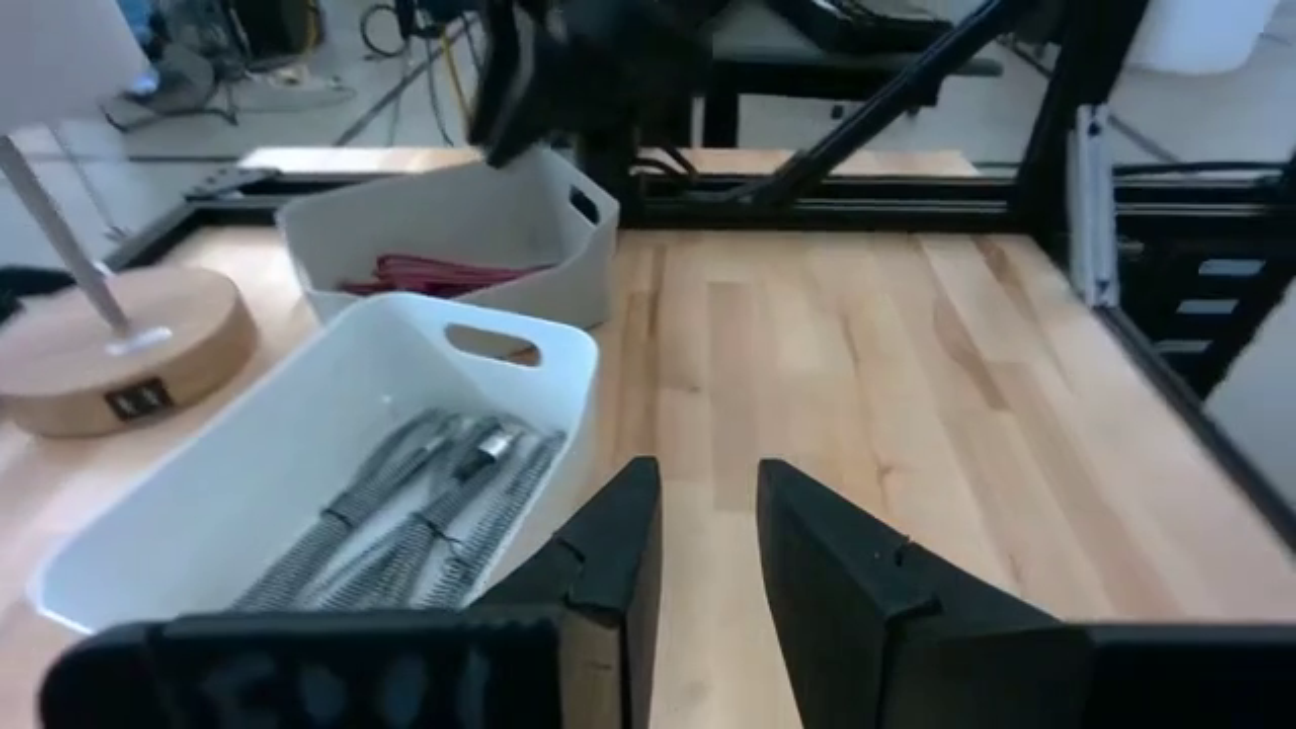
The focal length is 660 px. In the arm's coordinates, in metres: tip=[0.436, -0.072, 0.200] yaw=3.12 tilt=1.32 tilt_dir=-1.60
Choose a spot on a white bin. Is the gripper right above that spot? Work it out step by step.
White bin: pixel (304, 487)
Going straight down, the gripper lands: below the image
Gap right in the image ≈ -0.177 m
Gap up in the image ≈ 0.151 m
Image right, in the arm's axes = (cos(yaw), sin(yaw)) = (cos(3.12), sin(3.12)) = (-1.000, 0.022)
Image up, in the arm's axes = (-sin(yaw), cos(yaw)) = (-0.022, -1.000)
Move = gap right × image right + gap up × image up = -0.177 × (-1.000, 0.022) + 0.151 × (-0.022, -1.000) = (0.174, -0.155) m
Target = tip + move = (0.436, -0.072) + (0.174, -0.155) = (0.610, -0.227) m
Distance to move = √(0.174² + (-0.155)²) = 0.233 m
Lined up (within 0.02 m)? 0.233 ≥ 0.02, so no
